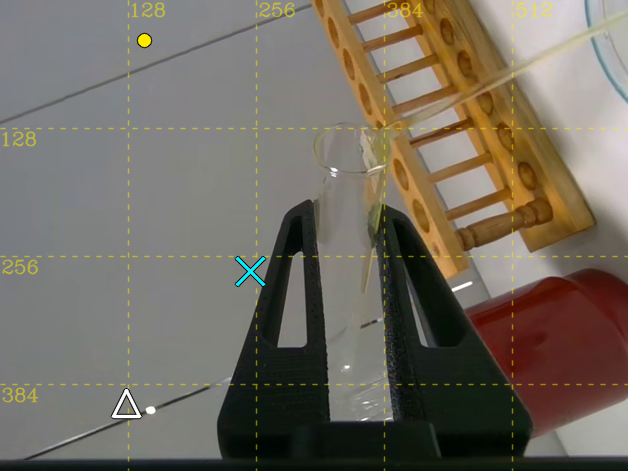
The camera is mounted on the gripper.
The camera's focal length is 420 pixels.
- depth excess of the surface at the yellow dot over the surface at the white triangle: 3.5 in
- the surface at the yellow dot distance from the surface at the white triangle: 17.6 in
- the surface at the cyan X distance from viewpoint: 18.7 in
